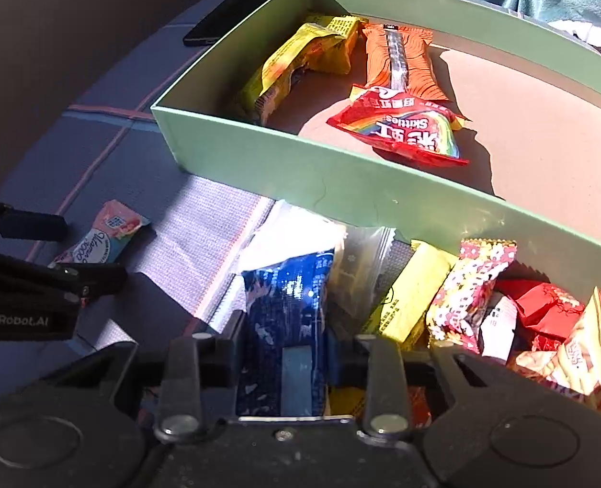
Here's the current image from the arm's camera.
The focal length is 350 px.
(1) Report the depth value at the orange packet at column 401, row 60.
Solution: 0.244 m
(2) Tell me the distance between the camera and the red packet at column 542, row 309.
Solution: 0.138 m
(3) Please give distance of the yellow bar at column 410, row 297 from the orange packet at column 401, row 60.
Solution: 0.190 m
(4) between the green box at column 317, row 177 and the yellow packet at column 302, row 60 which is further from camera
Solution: the yellow packet
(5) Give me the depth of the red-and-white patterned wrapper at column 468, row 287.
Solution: 0.144 m
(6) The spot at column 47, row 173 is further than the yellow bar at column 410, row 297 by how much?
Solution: 0.094 m
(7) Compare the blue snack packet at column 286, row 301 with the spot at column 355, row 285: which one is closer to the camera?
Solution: the blue snack packet at column 286, row 301
